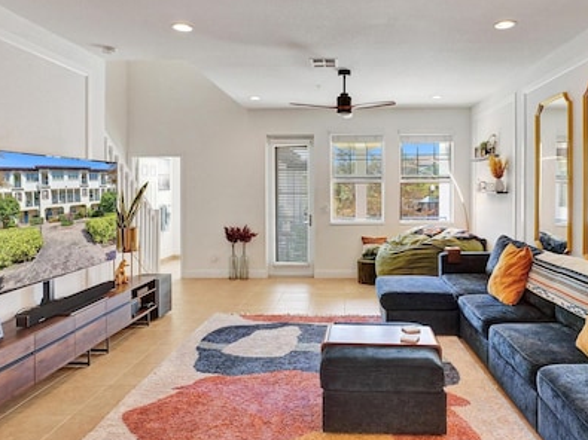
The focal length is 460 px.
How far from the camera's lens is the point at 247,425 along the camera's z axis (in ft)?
9.03

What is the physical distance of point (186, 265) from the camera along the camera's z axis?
737 cm

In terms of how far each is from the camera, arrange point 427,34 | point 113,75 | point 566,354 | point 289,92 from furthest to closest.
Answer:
point 113,75 → point 289,92 → point 427,34 → point 566,354

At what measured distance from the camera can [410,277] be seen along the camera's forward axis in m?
4.87

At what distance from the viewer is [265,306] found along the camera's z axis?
5.51 m

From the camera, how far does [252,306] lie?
552 centimetres

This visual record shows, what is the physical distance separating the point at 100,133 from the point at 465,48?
360 centimetres

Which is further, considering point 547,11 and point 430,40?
point 430,40

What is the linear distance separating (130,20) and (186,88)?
3.72 m

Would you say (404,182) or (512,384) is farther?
(404,182)

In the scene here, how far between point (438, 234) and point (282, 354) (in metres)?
3.28

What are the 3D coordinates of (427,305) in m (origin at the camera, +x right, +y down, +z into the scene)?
(1.25, 0.79, 4.22)

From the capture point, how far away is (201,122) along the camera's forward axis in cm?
717

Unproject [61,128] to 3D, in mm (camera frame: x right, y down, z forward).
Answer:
(-1998, -807, 4180)

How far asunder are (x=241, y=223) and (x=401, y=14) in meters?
4.63

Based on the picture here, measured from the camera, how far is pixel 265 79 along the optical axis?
5.16 meters

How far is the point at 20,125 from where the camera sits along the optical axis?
12.1ft

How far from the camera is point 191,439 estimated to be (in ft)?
8.67

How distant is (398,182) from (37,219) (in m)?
5.02

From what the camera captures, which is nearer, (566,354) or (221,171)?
(566,354)

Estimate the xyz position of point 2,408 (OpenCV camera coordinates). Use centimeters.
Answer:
(-184, 119, 321)

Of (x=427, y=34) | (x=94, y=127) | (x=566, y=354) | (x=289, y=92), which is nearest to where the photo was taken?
(x=566, y=354)

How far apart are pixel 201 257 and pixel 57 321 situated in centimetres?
390
